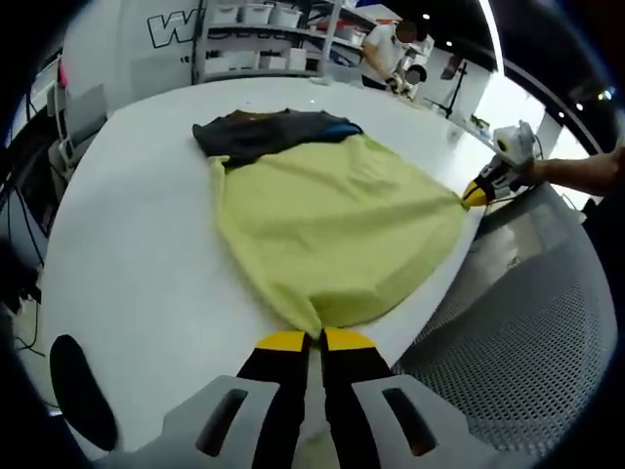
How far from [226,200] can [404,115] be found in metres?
0.882

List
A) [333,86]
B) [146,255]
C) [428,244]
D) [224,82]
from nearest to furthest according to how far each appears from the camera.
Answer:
[146,255] < [428,244] < [224,82] < [333,86]

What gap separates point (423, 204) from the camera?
260mm

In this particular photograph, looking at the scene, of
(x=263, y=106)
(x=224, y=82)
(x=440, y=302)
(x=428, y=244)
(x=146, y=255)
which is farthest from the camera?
(x=224, y=82)

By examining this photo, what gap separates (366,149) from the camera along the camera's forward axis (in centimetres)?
33.6

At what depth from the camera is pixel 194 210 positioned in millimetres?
188

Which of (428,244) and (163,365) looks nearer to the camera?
(163,365)

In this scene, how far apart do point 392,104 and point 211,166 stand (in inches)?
42.55

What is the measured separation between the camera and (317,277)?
6.04 inches

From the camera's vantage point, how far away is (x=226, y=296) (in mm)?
141

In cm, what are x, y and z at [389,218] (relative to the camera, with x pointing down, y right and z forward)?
(-1.8, 8.3, 22.6)

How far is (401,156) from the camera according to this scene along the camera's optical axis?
37.6cm

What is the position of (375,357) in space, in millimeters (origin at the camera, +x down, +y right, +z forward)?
(52, 25, 75)

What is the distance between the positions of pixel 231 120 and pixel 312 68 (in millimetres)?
2978

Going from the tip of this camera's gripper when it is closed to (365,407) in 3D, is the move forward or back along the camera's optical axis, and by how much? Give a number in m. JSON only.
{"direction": "back", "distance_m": 0.080}

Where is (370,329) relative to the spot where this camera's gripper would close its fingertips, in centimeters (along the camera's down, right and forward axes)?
(2.2, 4.4, 1.8)

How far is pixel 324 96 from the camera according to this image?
66.5 centimetres

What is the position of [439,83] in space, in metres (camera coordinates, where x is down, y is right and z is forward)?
(-3.450, 2.832, 3.166)

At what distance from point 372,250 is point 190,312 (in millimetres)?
162

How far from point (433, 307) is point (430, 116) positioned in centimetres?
136.7

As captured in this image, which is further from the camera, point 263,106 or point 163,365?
point 263,106

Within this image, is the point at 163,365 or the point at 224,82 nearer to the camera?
the point at 163,365

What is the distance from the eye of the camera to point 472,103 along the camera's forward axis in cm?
314.5

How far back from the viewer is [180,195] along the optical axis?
19.8 cm

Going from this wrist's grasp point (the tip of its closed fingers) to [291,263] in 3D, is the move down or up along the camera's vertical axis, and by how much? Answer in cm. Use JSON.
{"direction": "up", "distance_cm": 2.7}

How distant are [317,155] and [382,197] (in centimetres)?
11.6

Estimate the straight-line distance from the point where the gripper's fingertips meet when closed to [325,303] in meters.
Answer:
0.016
